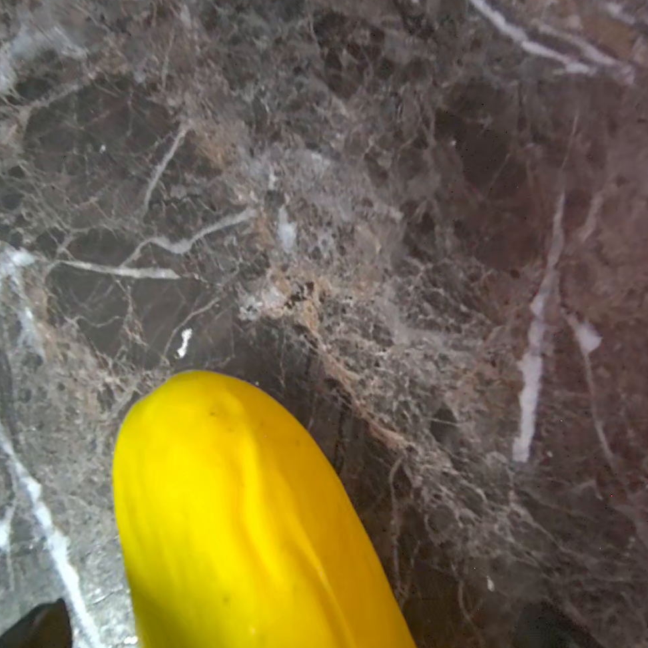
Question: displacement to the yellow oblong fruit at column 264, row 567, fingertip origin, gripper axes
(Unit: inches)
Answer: left: 0.1 inches, up: 0.8 inches, back: 0.1 inches

